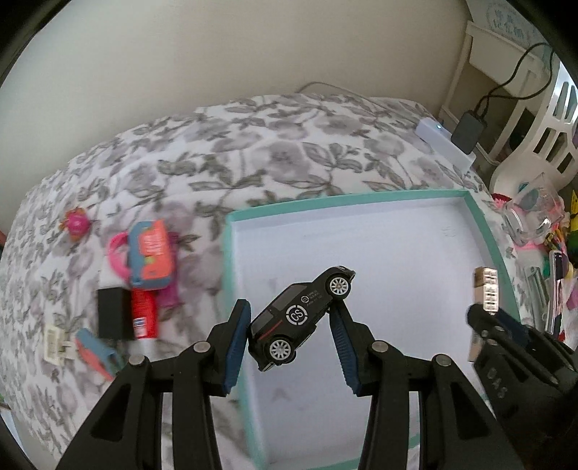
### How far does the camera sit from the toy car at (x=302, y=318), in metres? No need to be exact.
0.11 m.

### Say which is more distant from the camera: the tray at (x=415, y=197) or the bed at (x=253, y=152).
That would be the bed.

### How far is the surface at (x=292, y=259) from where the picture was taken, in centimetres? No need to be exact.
Somewhere near 20 cm.

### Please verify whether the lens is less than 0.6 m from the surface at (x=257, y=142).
yes

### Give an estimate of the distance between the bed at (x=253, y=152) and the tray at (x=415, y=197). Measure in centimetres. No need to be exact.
21 cm

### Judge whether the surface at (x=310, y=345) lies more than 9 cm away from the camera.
yes

